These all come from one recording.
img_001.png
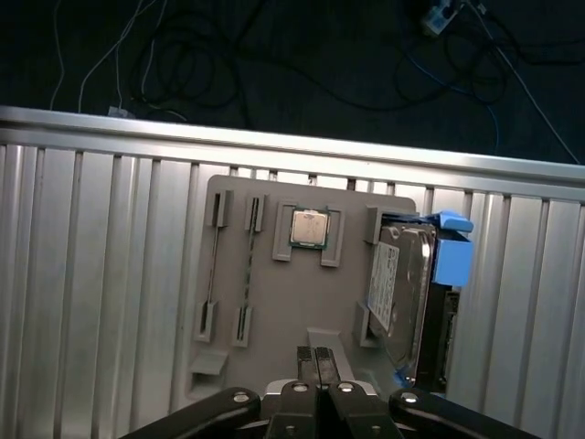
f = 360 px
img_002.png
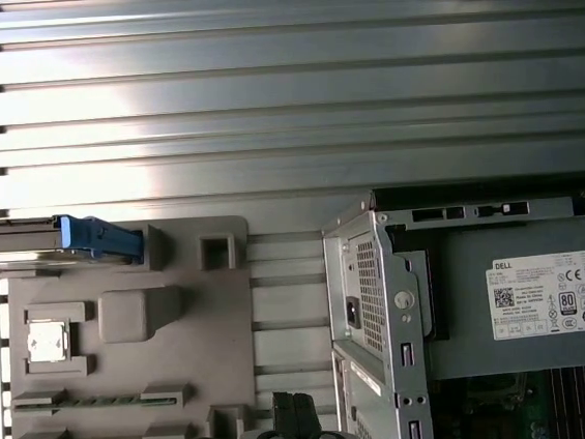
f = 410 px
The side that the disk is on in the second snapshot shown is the left.
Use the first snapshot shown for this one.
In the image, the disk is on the right.
